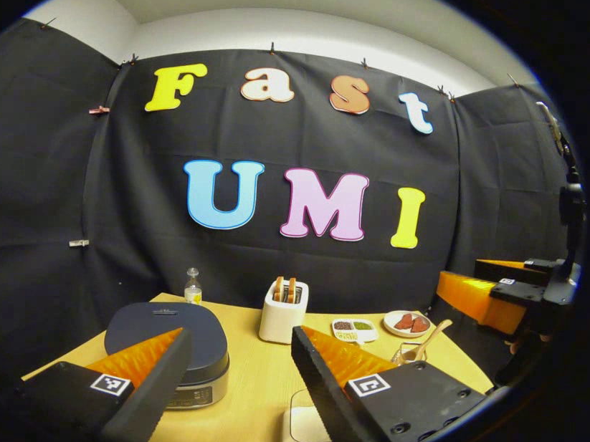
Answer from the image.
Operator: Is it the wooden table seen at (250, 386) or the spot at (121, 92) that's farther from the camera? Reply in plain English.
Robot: That's the spot at (121, 92).
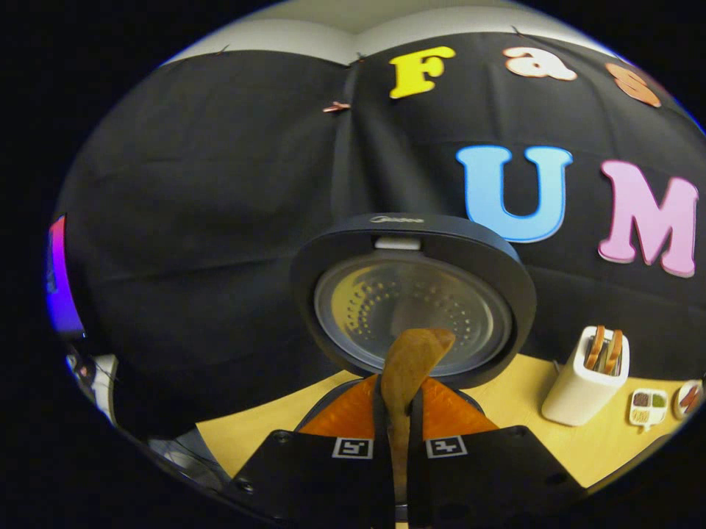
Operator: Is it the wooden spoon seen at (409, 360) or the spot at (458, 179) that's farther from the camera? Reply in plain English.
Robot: That's the spot at (458, 179).
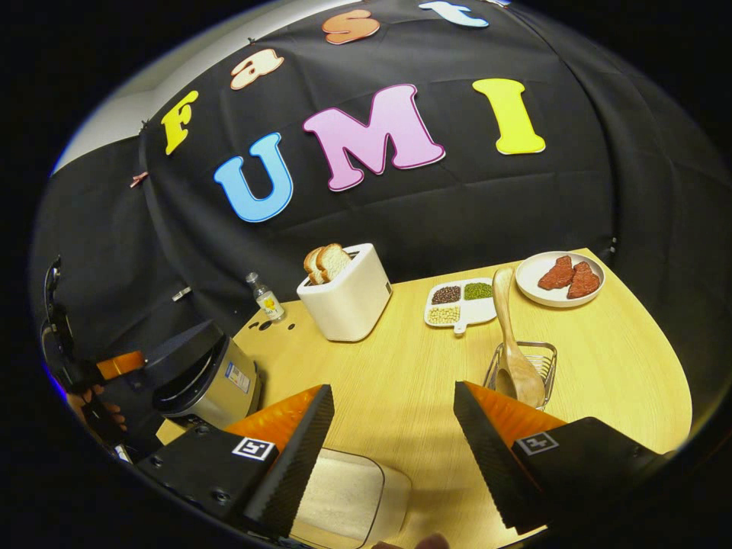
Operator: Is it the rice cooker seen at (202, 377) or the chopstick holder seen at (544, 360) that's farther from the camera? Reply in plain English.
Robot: That's the rice cooker.
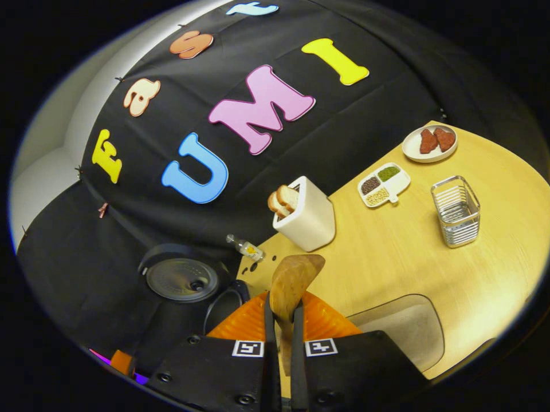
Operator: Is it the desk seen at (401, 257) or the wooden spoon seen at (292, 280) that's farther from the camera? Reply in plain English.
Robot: That's the desk.
